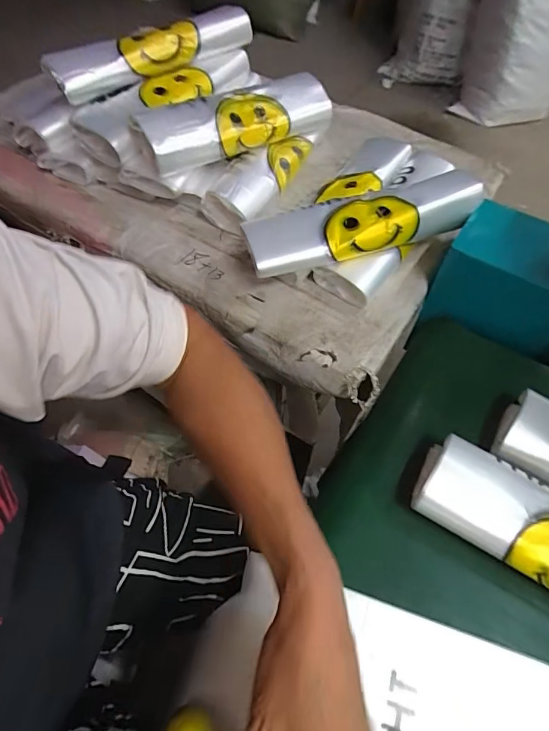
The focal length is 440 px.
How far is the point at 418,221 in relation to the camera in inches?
21.55

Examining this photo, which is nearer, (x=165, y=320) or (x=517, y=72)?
(x=165, y=320)

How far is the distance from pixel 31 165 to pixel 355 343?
0.597 meters

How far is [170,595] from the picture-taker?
494 millimetres

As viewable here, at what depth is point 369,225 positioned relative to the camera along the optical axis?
538mm

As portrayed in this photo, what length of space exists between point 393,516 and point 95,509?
317mm

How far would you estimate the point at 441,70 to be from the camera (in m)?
2.055

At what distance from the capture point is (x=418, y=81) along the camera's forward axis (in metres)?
2.210

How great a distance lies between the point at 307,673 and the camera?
0.212 meters

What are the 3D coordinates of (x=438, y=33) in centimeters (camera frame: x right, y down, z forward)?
(70.2, -142.6, 188.2)

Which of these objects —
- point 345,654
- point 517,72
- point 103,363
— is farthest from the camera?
point 517,72

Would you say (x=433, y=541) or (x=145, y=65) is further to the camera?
(x=145, y=65)

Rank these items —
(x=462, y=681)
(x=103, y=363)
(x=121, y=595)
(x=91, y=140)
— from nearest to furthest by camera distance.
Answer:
(x=103, y=363) < (x=462, y=681) < (x=121, y=595) < (x=91, y=140)

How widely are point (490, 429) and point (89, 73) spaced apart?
2.345 ft

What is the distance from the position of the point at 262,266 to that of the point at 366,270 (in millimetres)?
136

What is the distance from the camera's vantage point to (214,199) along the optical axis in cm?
61.9

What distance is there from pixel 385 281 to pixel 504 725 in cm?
46.4

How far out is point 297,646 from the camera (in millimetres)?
218

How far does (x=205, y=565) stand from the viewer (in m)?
0.509

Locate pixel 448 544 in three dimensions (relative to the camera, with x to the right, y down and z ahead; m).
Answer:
(0.169, 0.173, 0.424)

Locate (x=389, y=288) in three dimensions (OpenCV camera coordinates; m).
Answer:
(0.153, -0.102, 0.582)

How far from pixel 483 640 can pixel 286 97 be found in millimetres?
739

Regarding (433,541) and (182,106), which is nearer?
(433,541)
